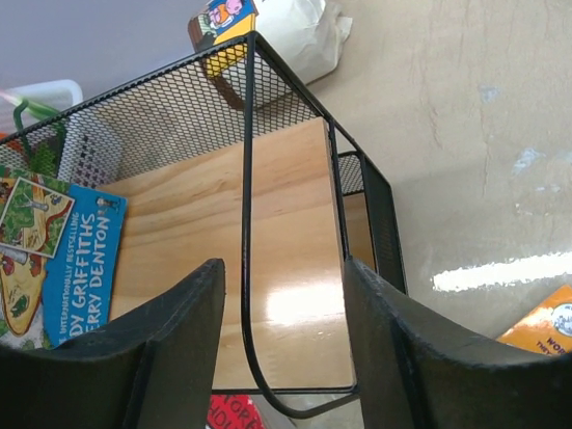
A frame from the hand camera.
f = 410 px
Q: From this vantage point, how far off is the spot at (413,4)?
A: 41.6 cm
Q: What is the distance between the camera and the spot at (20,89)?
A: 51.4 cm
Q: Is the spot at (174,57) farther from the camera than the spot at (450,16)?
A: yes
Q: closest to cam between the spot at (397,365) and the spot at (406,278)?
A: the spot at (397,365)
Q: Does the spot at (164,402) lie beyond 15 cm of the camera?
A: no
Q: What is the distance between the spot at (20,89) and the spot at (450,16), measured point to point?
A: 51.2 cm
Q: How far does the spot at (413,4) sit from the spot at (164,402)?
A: 44.9 cm
